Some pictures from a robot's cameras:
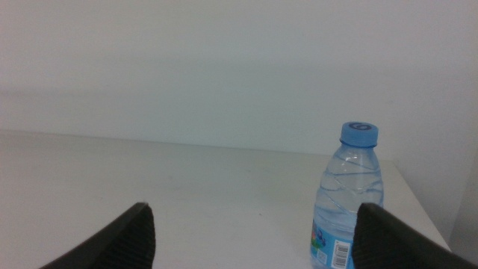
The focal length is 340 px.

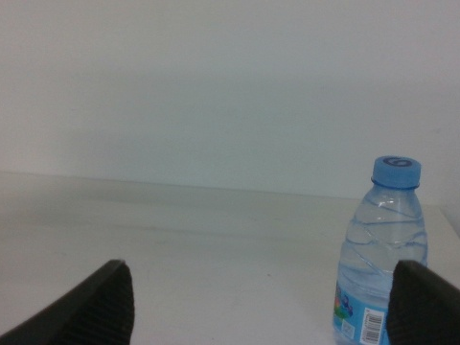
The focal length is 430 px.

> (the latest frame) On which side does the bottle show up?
right
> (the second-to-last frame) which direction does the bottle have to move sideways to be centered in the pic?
left
